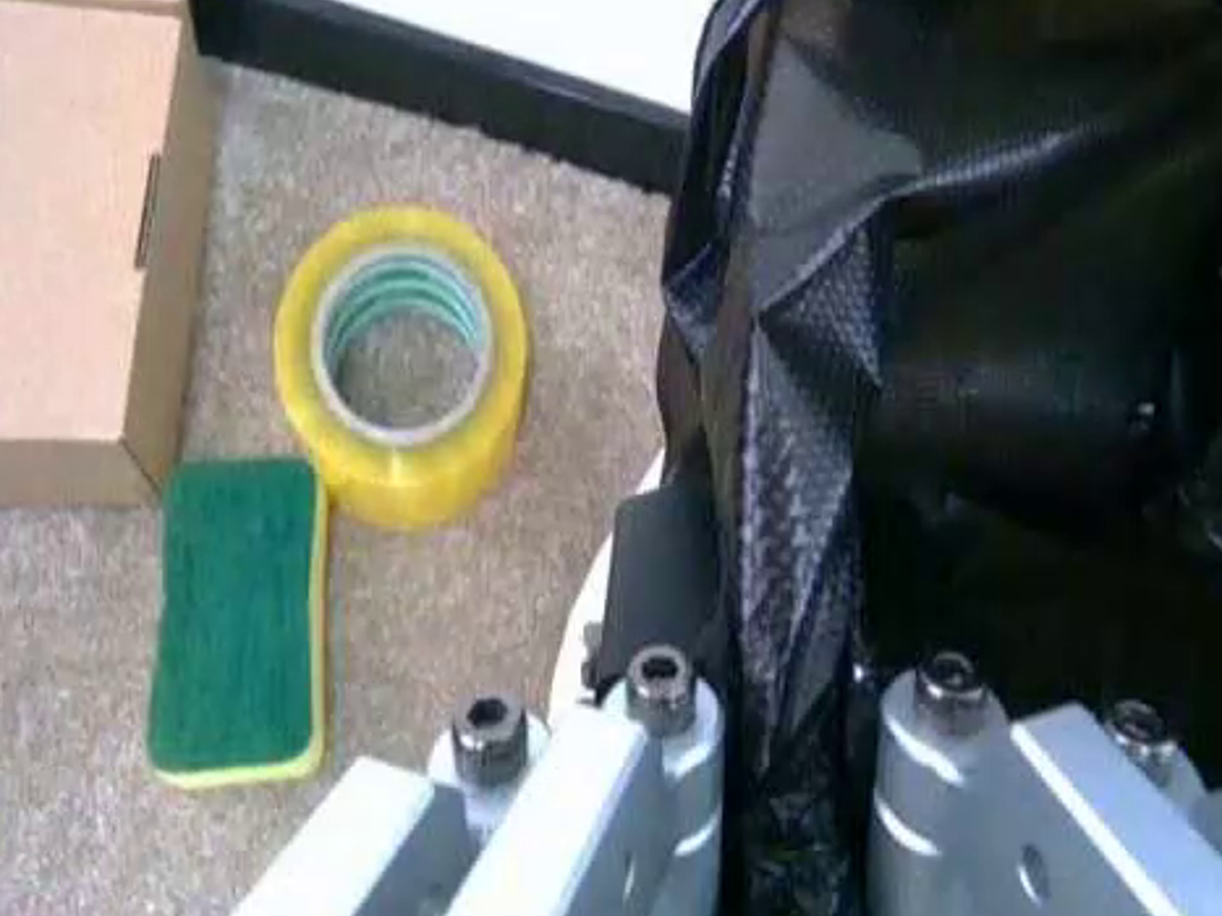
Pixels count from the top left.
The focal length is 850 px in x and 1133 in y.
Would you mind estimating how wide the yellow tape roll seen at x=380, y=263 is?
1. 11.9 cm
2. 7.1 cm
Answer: 1
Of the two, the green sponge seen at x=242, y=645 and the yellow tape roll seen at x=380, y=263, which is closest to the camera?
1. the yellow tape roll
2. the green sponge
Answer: 2
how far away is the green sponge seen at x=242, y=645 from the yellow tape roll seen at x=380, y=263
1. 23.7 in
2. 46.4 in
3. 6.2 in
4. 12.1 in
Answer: 3
